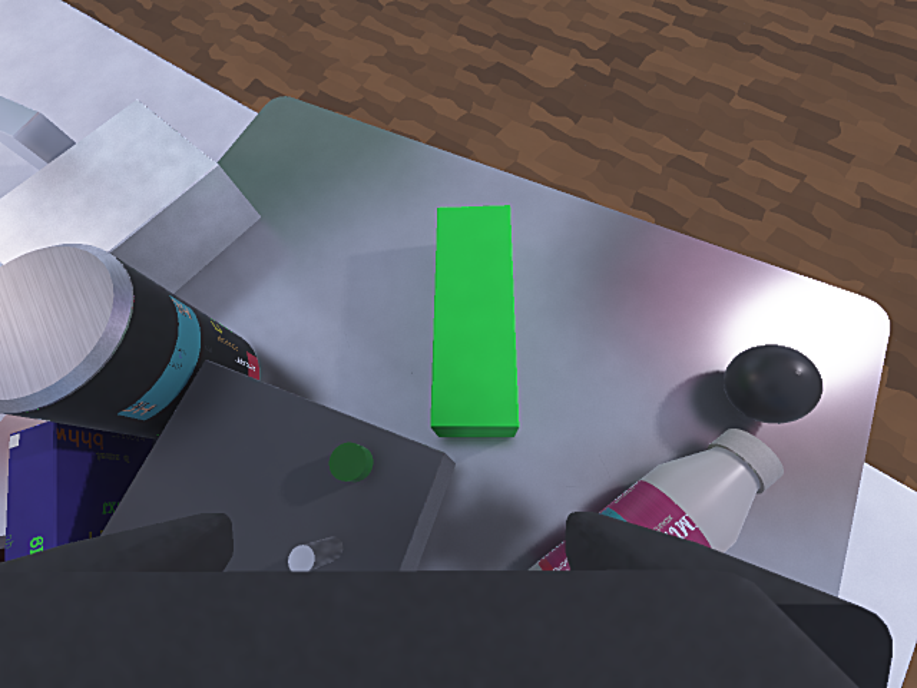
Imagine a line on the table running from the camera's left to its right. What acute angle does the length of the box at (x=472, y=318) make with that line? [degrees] 89
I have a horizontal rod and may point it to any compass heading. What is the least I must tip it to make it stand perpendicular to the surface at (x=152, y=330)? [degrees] 0
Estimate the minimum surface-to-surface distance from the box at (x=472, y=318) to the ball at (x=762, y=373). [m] 0.116
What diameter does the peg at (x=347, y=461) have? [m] 0.015
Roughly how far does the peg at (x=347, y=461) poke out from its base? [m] 0.011
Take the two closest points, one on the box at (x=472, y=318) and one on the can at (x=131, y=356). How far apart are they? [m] 0.114
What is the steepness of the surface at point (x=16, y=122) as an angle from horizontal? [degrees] 1
